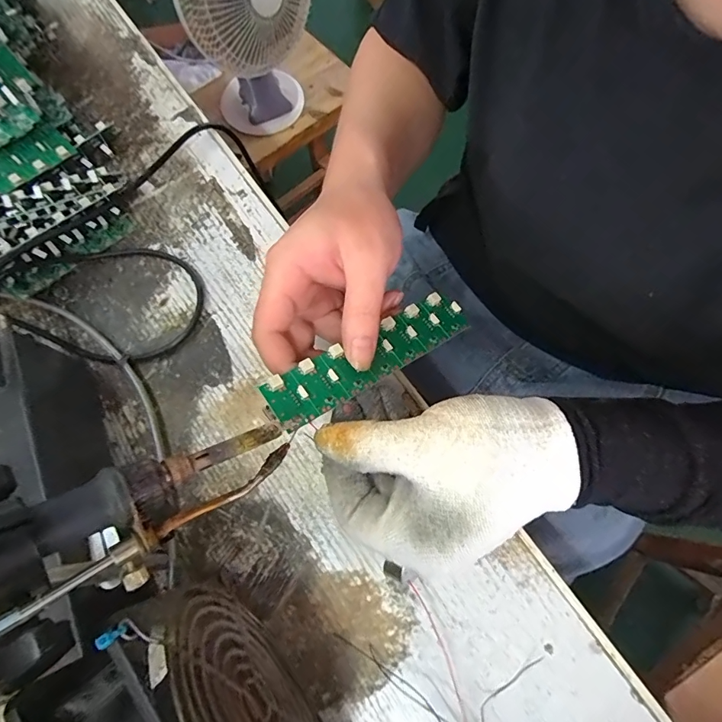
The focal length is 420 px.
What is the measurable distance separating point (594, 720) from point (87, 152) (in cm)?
51.8

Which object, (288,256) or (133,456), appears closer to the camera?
(288,256)

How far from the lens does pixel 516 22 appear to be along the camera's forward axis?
24.7 centimetres

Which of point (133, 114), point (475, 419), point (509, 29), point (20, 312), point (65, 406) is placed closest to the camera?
point (475, 419)

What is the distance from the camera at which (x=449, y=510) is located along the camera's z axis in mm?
182

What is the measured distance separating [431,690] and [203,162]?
1.337ft

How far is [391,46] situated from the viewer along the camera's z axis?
1.132ft

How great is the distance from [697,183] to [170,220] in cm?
35.1

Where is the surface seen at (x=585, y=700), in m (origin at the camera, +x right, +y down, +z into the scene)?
(0.120, 0.181, 0.226)

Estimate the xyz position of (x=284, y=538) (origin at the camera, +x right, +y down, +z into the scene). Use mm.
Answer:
(-48, 110, 264)

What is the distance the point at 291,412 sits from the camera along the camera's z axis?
22.1 centimetres

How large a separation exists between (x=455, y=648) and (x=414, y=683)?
0.030 meters

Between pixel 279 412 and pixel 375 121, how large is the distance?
217 millimetres

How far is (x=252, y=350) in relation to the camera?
0.991 ft

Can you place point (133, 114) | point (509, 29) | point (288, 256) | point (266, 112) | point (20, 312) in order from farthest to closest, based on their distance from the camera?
point (266, 112) > point (133, 114) > point (20, 312) > point (509, 29) > point (288, 256)

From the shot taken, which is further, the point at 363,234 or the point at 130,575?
the point at 363,234

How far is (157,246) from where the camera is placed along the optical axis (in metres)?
0.336

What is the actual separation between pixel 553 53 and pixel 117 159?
340mm

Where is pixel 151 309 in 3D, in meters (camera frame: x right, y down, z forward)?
(-0.158, -0.039, 0.320)

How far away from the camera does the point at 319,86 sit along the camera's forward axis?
0.799 m

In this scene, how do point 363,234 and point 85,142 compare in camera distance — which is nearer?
point 363,234

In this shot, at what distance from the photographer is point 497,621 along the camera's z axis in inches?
9.59

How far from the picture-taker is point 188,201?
0.348m
